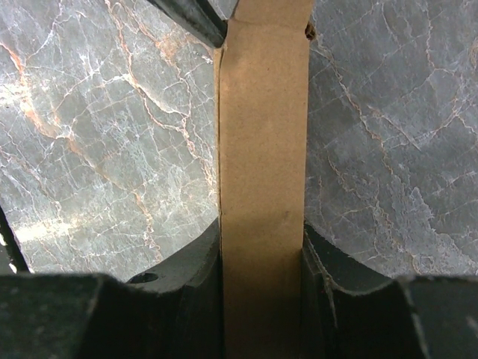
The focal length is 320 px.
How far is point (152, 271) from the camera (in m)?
0.080
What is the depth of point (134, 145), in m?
0.183
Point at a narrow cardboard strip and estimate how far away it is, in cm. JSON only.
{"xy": [261, 69], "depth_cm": 8.4}
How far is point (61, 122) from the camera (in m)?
0.184
